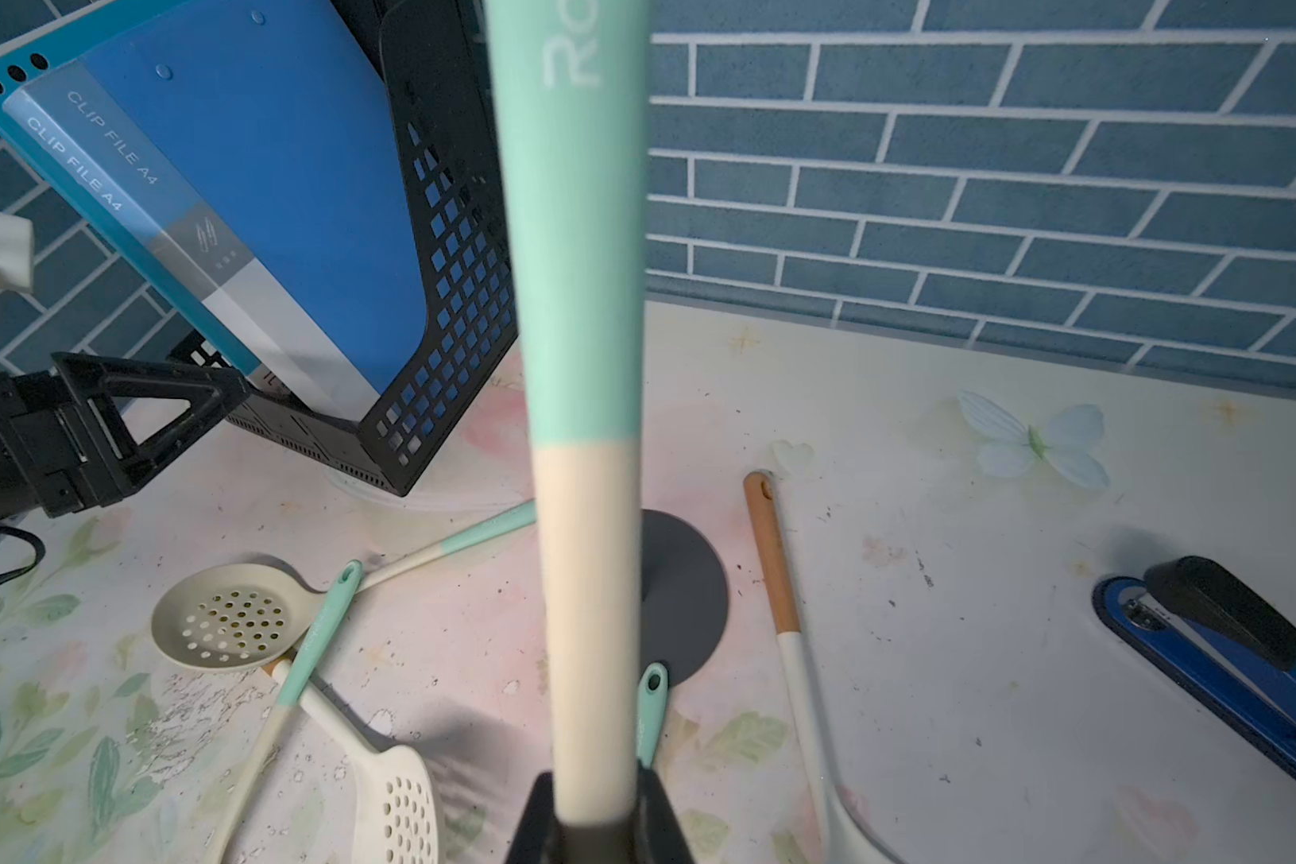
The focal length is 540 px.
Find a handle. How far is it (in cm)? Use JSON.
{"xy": [758, 484], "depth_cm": 43.2}
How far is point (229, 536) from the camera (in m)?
0.508
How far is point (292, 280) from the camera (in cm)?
41.6
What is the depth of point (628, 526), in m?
0.064
